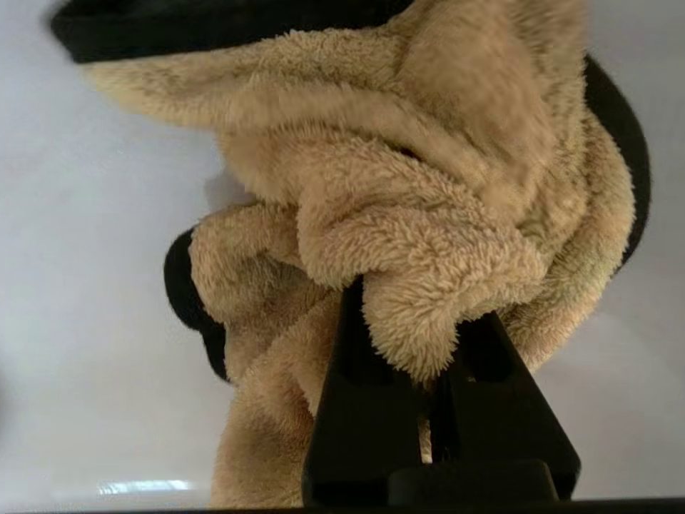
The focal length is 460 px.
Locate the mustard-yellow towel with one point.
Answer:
(414,215)

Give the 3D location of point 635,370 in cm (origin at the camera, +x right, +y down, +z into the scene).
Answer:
(12.9, 5.0, 19.3)

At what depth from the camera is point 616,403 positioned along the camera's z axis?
0.202 m

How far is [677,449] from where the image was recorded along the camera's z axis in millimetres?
239

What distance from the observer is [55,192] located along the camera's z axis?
14.5cm

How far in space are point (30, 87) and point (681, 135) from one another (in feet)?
0.628

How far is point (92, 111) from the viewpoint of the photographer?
0.441ft

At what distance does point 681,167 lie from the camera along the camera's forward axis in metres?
0.141

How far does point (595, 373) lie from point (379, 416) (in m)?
0.155

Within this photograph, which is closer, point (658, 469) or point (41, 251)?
point (41, 251)

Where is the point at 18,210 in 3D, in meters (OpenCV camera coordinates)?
(-0.099, -0.014, 0.146)

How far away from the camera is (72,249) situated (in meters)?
0.153

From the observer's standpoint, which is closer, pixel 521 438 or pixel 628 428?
pixel 521 438

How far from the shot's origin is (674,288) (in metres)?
0.170

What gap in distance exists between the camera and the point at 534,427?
71 mm

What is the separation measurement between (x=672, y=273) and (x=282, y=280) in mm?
145
